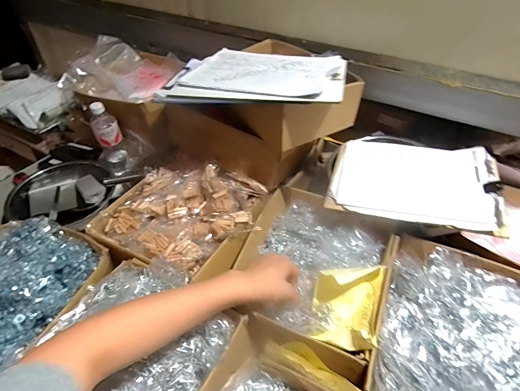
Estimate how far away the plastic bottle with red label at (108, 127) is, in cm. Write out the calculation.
Edges: (95, 101), (112, 146)
Actual size ≈ 12.5 cm
Size in pixels = sqrt((112 - 95)^2 + (146 - 101)^2) = 48 px
Focal length ≈ 330 px
Distance from the camera = focal length * actual size / size in pixels = 330 * 12.5 / 48 = 85.9 cm
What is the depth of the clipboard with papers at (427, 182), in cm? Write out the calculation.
Edges: (330, 178), (504, 201)
Actual size ≈ 37.3 cm
Size in pixels = sqrt((504 - 330)^2 + (201 - 178)^2) = 176 px
Distance from the camera = focal length * actual size / size in pixels = 330 * 37.3 / 176 = 69.9 cm
